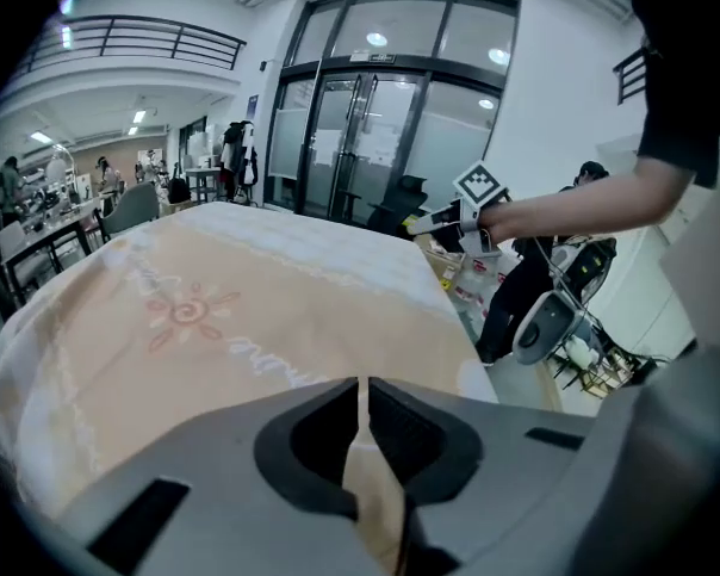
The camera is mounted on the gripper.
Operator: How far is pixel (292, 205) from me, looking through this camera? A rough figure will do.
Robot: It's about 3.1 meters away.
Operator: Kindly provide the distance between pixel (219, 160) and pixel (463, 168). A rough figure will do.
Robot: That's roughly 3.9 meters.
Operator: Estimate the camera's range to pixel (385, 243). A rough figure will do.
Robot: Pixel (385, 243) sits about 0.5 meters away.
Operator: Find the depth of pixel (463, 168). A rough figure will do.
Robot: Roughly 1.8 meters from the viewpoint.
